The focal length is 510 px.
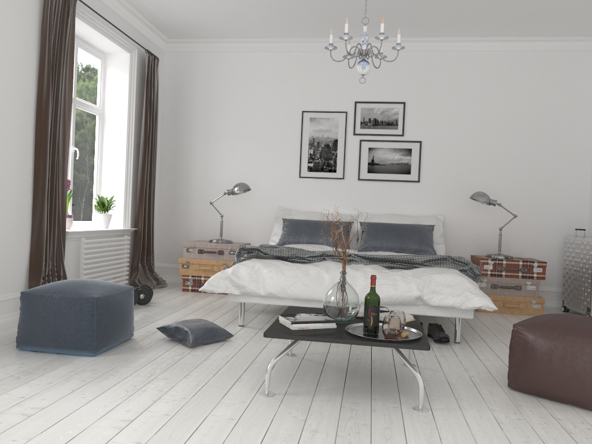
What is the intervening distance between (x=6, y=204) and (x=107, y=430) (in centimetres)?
243

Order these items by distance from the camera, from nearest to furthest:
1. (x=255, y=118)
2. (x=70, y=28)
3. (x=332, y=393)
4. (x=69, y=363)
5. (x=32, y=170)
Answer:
(x=332, y=393) → (x=69, y=363) → (x=32, y=170) → (x=70, y=28) → (x=255, y=118)

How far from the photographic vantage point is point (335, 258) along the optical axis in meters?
4.33

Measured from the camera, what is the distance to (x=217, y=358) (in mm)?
3184

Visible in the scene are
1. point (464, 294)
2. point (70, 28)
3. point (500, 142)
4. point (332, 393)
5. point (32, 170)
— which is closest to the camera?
point (332, 393)

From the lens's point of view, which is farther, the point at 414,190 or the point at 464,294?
the point at 414,190

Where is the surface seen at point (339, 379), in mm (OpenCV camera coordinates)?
(241, 882, 2872)

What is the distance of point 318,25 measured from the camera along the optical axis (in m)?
5.70

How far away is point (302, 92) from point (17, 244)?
11.9 ft

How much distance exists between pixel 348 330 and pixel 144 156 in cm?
395

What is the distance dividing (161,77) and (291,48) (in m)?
1.67

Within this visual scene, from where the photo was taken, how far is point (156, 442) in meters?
2.00

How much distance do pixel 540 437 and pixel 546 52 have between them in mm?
4934

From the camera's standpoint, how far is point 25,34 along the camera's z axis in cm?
394

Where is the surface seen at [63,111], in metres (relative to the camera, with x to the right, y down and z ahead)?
(-1.96, -0.94, 4.34)

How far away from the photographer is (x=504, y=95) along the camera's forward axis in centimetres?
589

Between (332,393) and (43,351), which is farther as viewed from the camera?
(43,351)

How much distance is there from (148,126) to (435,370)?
4.22 m

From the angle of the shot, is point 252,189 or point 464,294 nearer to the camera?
point 464,294

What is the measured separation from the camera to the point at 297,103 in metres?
6.24

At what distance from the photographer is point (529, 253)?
585 cm

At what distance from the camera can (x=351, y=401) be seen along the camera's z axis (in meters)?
2.54

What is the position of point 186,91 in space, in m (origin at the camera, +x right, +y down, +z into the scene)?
(-1.38, -1.65, 6.45)
